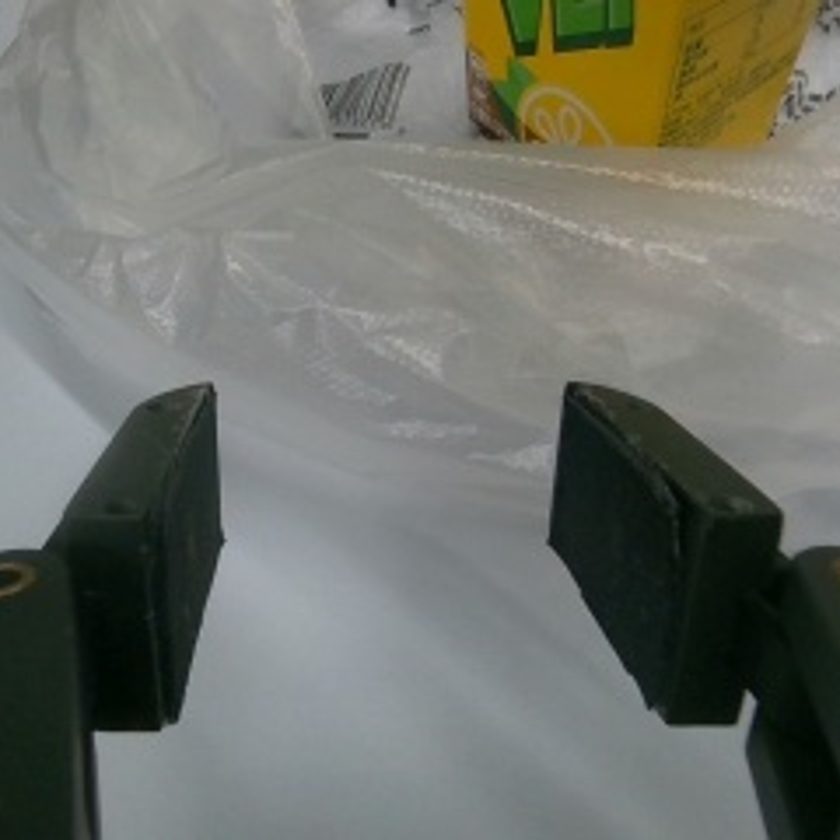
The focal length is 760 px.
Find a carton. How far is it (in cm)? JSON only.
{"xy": [635, 71], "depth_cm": 14.3}
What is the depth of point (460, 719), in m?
0.141
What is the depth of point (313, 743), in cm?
14.4
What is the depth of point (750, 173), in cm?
16.0
